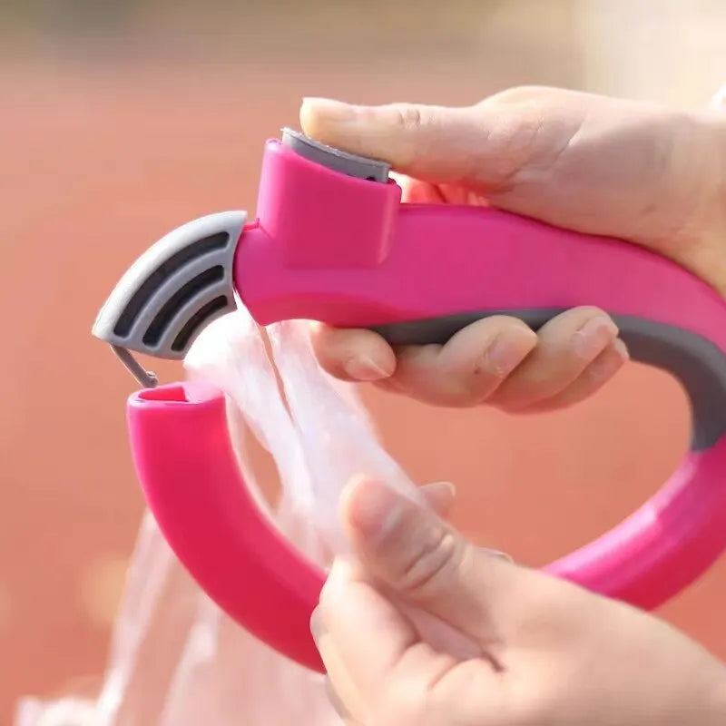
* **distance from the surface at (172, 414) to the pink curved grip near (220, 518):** 3 centimeters
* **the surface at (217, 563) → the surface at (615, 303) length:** 12 centimeters
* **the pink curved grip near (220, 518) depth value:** 36 centimeters
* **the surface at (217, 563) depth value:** 36 centimeters
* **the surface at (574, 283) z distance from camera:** 37 centimeters
